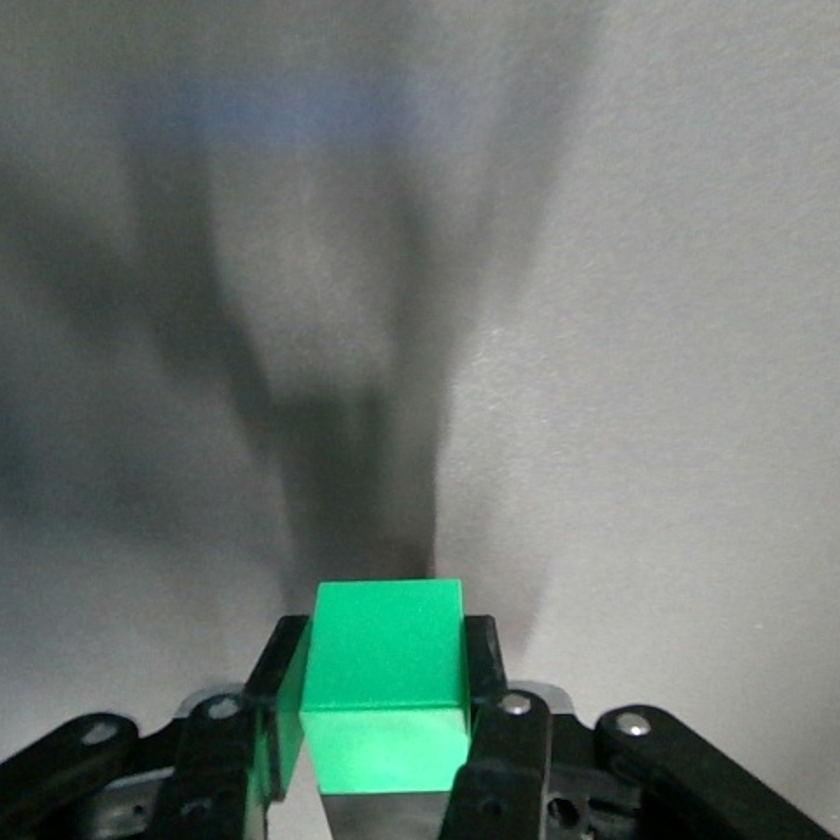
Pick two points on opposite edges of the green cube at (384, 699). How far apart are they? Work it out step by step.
Physical span ~ 4.5 cm
Endpoints: (381, 581), (387, 791)
Span in the image = sqrt((387 - 381)**2 + (791 - 581)**2) = 210 px
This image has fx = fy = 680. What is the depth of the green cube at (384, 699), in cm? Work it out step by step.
Depth = focal length * physical span / span in the image = 680 * 4.5 / 210 = 14.6 cm
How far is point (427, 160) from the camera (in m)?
0.134
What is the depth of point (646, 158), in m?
0.136
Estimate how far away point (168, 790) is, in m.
0.091
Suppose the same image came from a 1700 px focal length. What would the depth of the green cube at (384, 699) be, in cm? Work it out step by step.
Depth = focal length * physical span / span in the image = 1700 * 4.5 / 210 = 36.4 cm
